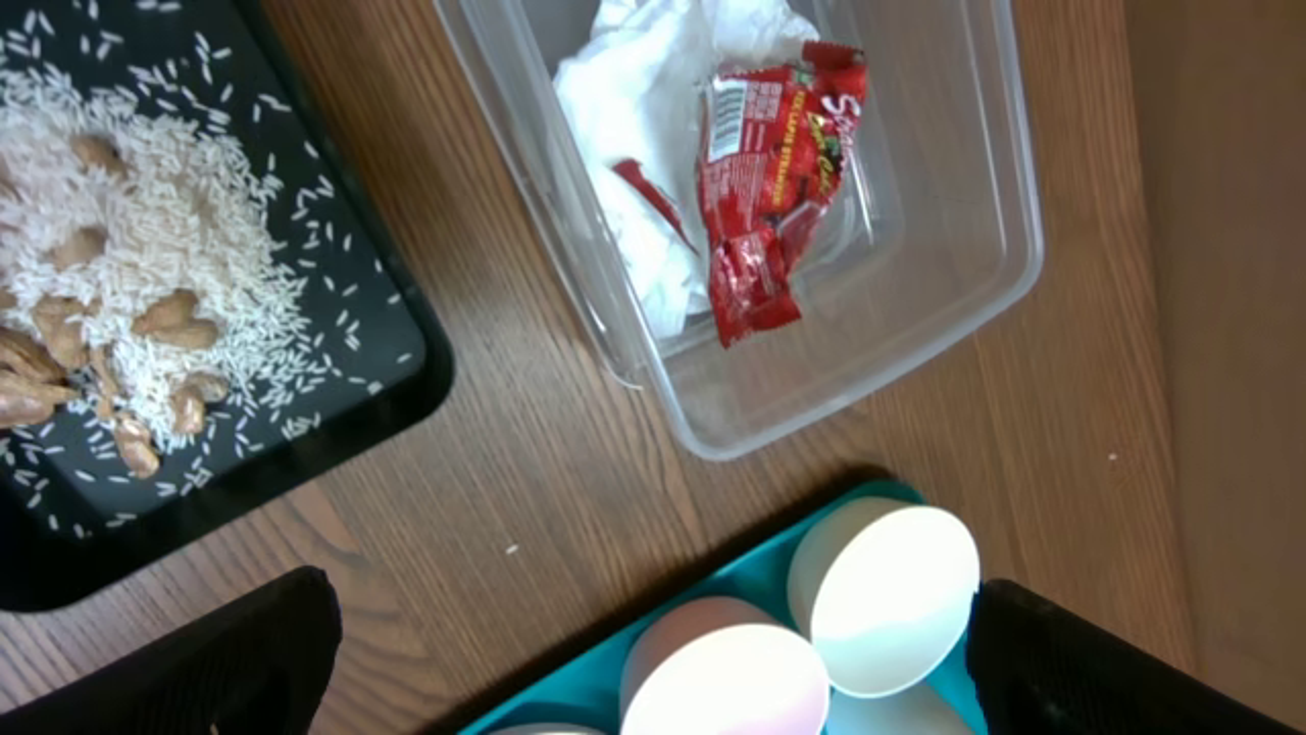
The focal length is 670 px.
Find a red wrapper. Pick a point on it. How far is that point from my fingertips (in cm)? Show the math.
Where the fingertips would meet: at (648, 605), depth ≈ 9.5 cm
Red wrapper: at (766, 174), depth ≈ 29.8 cm
Ahead = object depth - fingertip depth = 29.8 - 9.5 = 20.3 cm
Right of the fingertips ≈ 5.1 cm
Down from the fingertips ≈ -12.2 cm
Distance = √(ahead² + right² + down²) = √(20.3² + 5.1² + (-12.2)²) = 24.2 cm
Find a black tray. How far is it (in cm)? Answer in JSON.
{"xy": [388, 388], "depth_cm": 30.1}
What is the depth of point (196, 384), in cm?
26.9
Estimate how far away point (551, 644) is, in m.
0.362
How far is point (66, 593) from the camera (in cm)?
26.1
